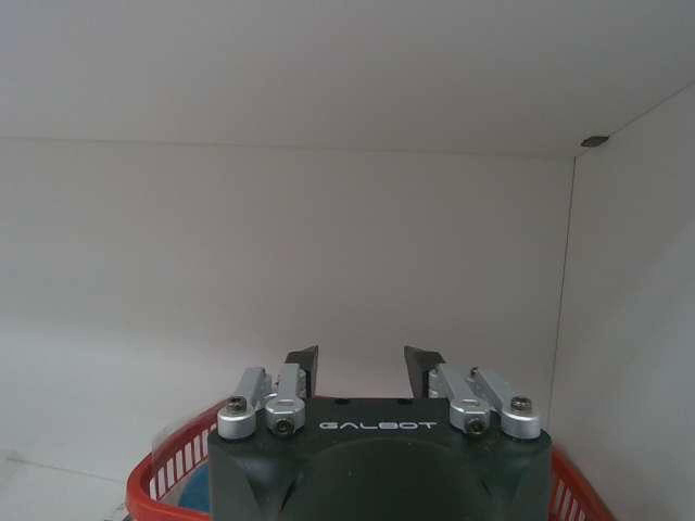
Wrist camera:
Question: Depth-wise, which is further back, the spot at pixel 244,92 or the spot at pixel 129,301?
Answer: The spot at pixel 129,301.

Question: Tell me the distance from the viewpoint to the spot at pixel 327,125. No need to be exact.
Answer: 0.29 meters.

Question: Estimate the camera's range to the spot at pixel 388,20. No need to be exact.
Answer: 0.15 meters.

